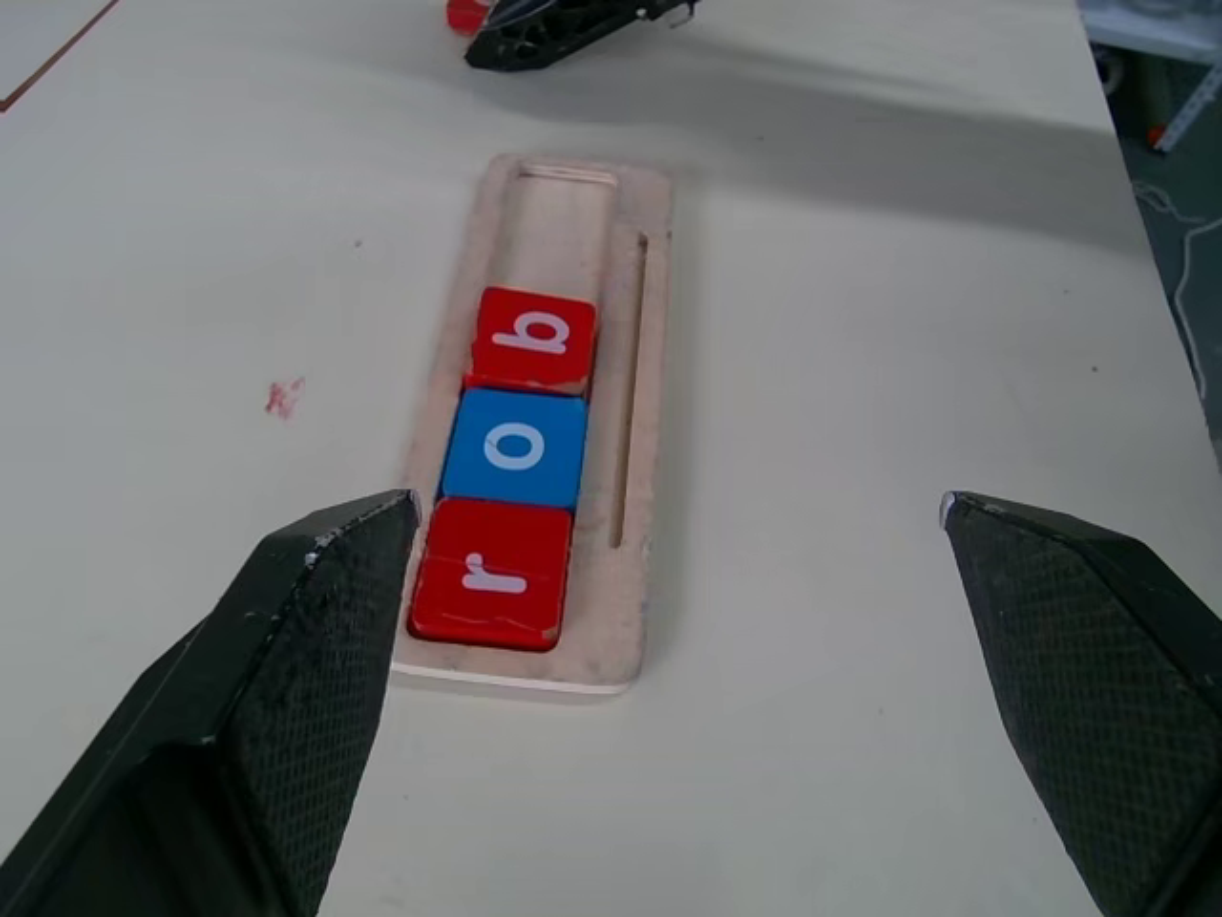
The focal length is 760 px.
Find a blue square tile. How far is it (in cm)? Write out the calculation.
Location: (516, 444)
Edges: (452, 440), (583, 454)
Size in the image = √((583 − 452)² + (454 − 440)²) = 132 px
Actual size ≈ 3.1 cm
Distance from the camera = focal length × actual size ÷ size in the image = 760 × 3.1 ÷ 132 = 17.8 cm
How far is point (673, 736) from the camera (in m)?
0.154
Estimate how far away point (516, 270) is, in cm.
21.5
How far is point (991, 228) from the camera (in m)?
0.249
